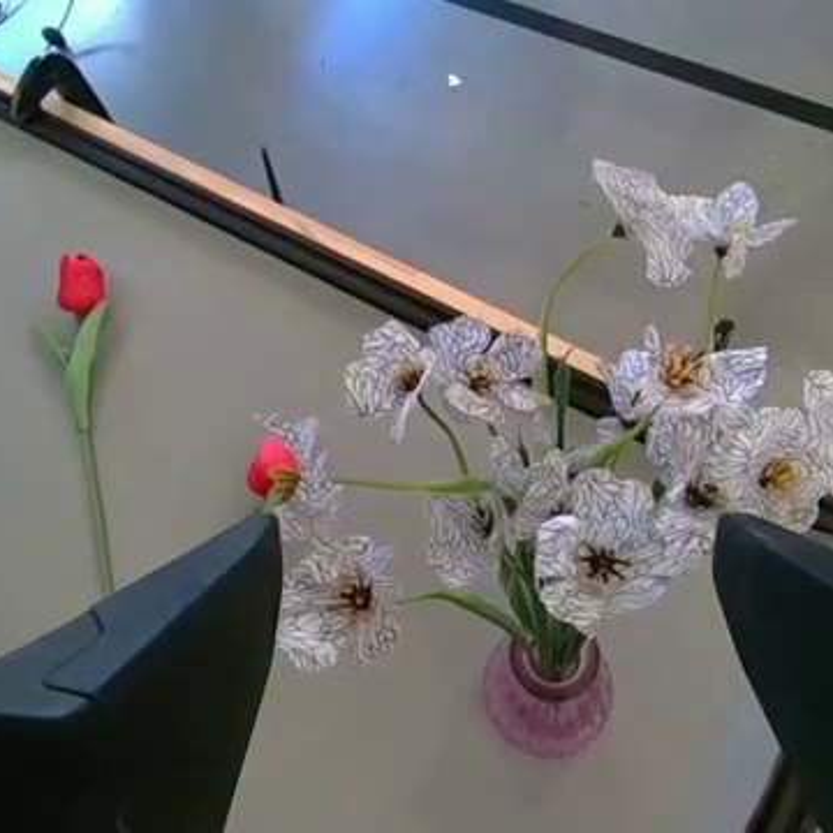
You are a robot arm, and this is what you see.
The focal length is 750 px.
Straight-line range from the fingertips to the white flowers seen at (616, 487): 63 mm.
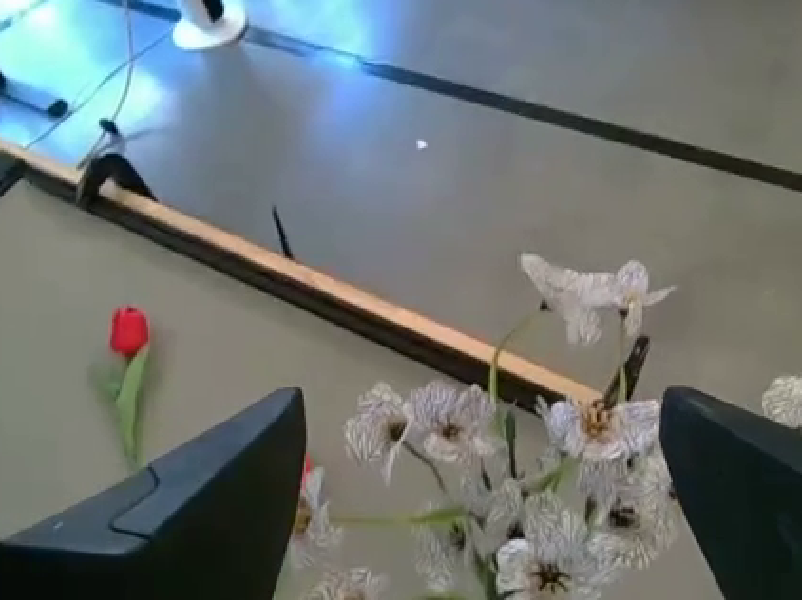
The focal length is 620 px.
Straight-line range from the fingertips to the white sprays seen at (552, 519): 86 mm.
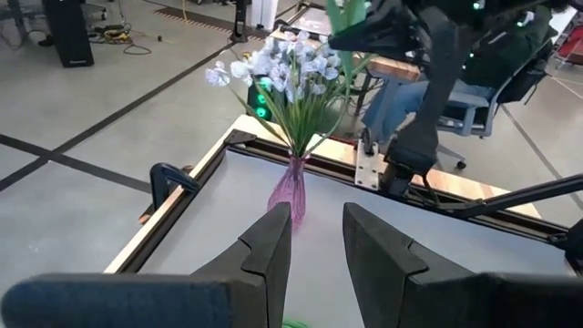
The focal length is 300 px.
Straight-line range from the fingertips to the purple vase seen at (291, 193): 384 mm.
